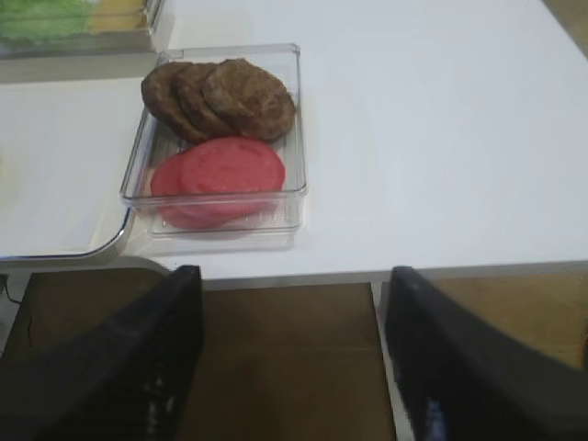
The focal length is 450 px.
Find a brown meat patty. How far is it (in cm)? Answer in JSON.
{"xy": [243, 94], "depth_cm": 39.4}
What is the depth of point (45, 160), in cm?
40.9
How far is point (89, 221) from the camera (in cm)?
36.2
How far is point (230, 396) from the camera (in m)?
1.060
